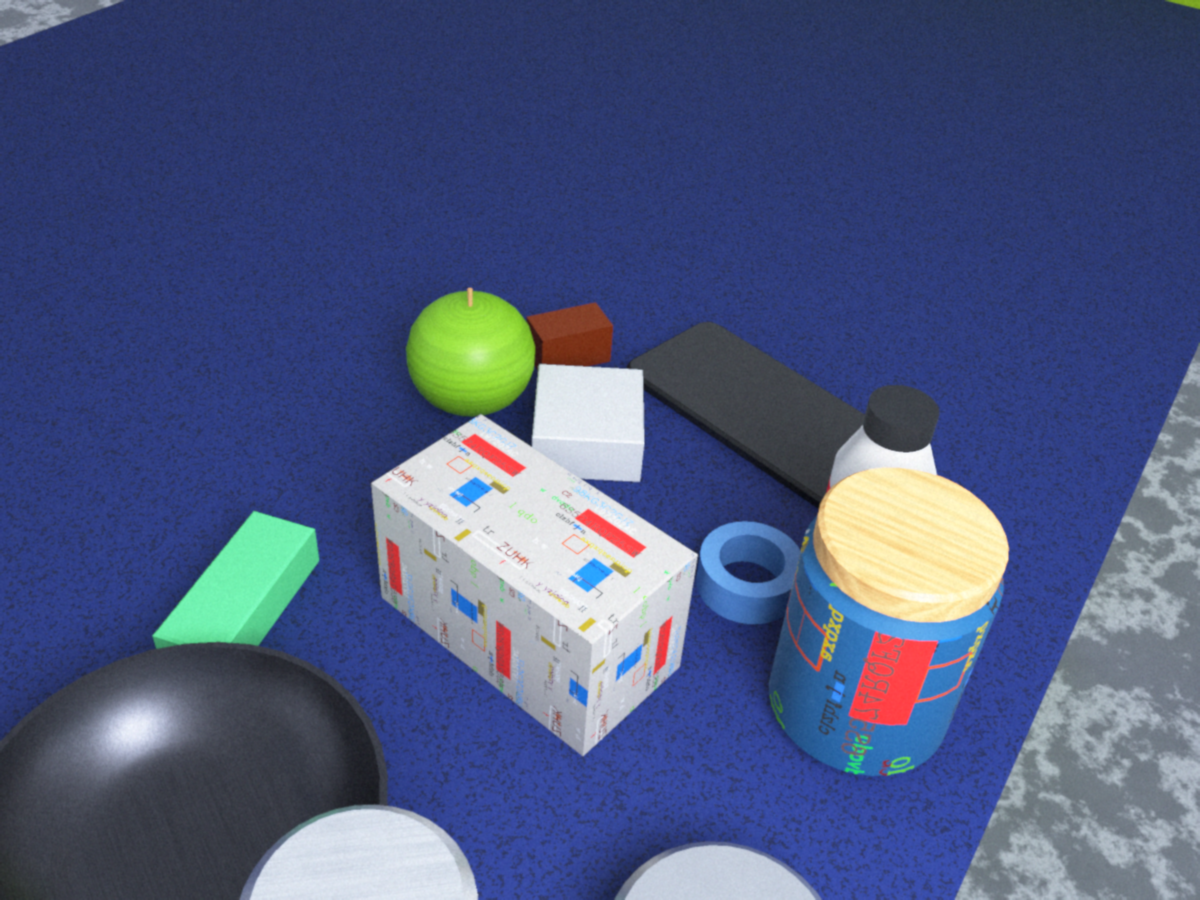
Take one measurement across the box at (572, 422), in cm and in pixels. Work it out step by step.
Actual span ≈ 5.7 cm
Edges: (534, 420), (643, 426)
Span in pixels = √((643 - 534)² + (426 - 420)²) = 109 px
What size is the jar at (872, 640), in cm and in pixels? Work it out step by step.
Actual span ≈ 13.0 cm
Edges: (822, 761), (940, 477)
Span in pixels = √((940 - 822)² + (761 - 477)²) = 308 px
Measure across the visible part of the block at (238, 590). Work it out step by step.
Actual span ≈ 3.8 cm
Edges: (209, 567), (274, 620)
Span in pixels = √((274 - 209)² + (620 - 567)²) = 84 px
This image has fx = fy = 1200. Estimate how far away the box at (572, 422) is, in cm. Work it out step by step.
Distance from the camera = focal length × actual span / span in pixels = 1200 × 5.7 / 109 = 62.8 cm
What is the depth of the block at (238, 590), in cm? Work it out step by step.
Distance from the camera = focal length × actual span / span in pixels = 1200 × 3.8 / 84 = 54.3 cm
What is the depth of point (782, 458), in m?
0.652
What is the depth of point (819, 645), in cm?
47.6
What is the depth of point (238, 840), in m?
0.470
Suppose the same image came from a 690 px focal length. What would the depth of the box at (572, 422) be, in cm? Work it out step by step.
Distance from the camera = focal length × actual span / span in pixels = 690 × 5.7 / 109 = 36.1 cm
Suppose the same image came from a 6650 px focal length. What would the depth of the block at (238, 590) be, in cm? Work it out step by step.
Distance from the camera = focal length × actual span / span in pixels = 6650 × 3.8 / 84 = 300.8 cm
